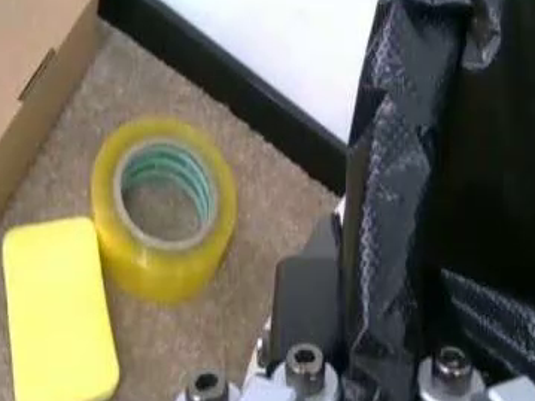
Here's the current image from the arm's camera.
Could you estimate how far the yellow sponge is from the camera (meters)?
0.35 metres, roughly.
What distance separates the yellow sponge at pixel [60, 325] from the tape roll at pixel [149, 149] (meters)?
They're about 0.14 metres apart.
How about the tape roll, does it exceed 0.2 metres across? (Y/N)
N
